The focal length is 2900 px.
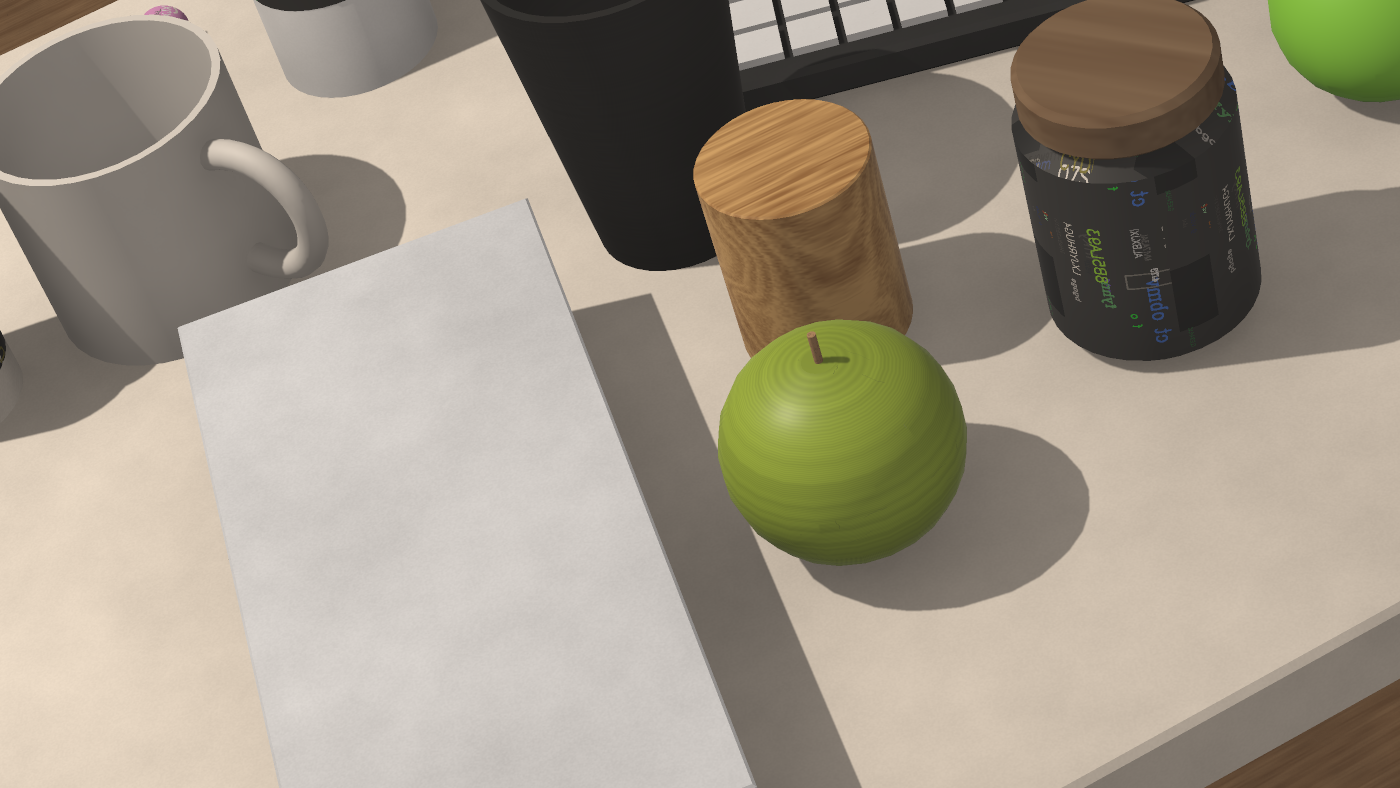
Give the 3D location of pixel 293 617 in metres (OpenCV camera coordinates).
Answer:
(-0.112, 0.062, 0.800)

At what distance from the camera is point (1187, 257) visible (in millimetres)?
830

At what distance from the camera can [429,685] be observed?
2.526 feet

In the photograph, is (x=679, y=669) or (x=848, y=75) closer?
(x=679, y=669)

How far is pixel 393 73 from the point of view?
1054 millimetres

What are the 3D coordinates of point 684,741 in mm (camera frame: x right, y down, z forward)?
(-4, 88, 735)

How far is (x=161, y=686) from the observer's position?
0.864 meters

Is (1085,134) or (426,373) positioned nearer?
(1085,134)

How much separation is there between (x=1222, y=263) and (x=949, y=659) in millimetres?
143

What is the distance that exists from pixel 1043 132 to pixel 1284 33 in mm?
131

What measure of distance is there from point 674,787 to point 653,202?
9.90 inches

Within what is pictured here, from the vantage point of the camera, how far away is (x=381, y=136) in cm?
103.4

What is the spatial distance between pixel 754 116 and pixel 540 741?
0.742ft

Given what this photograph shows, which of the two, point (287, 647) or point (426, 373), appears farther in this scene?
point (426, 373)

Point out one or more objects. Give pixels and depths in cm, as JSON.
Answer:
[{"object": "jar", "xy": [1135, 177], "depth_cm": 80.8}, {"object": "mug", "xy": [154, 205], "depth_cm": 93.0}]

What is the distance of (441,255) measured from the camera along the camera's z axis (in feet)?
2.944

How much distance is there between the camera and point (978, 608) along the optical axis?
0.811 m

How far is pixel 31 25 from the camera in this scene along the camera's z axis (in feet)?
7.915
